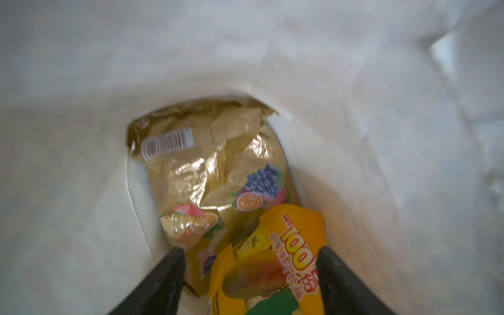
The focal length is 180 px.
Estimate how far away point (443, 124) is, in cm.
9.3
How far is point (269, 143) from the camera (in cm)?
23.9
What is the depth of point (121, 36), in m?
0.083
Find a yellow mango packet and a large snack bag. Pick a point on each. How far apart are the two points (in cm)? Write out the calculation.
Yellow mango packet: at (263, 273), depth ≈ 17.6 cm
Large snack bag: at (207, 147), depth ≈ 19.8 cm
Offset across the image ≈ 13.4 cm
Depth offset = 19.8 - 17.6 = 2.2 cm
Straight-line distance = √(offset across the image² + depth offset²) = √(13.4² + 2.2²) = 13.6 cm
